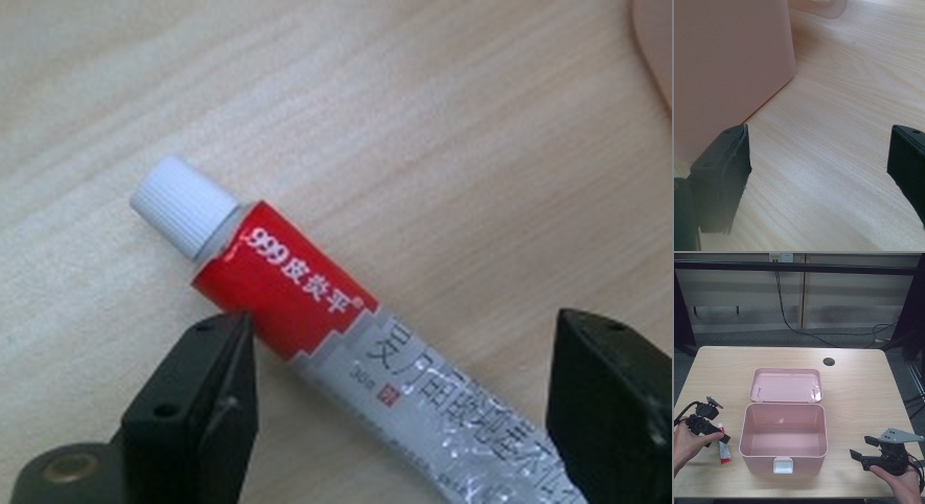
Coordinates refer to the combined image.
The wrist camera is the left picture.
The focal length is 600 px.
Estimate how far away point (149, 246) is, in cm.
12.4
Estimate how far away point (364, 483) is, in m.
0.13
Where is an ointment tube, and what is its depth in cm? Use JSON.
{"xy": [378, 387], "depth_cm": 11.6}
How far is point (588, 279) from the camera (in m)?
0.14
